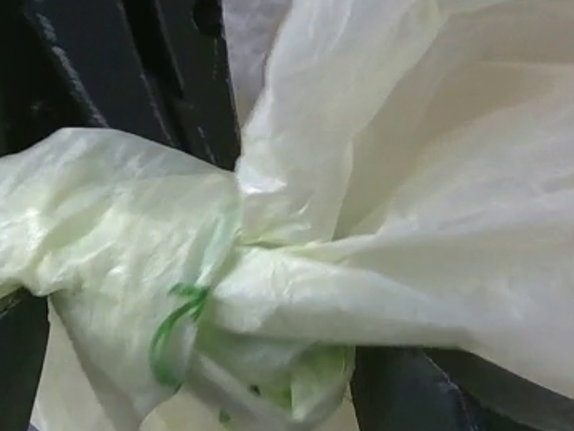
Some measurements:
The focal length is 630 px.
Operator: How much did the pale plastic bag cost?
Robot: Can't tell from a photo
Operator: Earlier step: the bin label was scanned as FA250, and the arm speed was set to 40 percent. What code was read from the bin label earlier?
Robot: FA250
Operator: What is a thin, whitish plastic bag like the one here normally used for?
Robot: Carrying or holding things
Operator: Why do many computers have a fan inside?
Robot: The fan moves air to carry heat away from parts such as the processor.
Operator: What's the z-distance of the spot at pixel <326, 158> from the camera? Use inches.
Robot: 4.7
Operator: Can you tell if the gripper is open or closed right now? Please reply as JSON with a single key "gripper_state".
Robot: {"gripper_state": "can't tell"}
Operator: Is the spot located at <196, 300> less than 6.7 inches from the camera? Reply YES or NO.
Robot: YES
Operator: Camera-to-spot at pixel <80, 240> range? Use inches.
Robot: 4.5
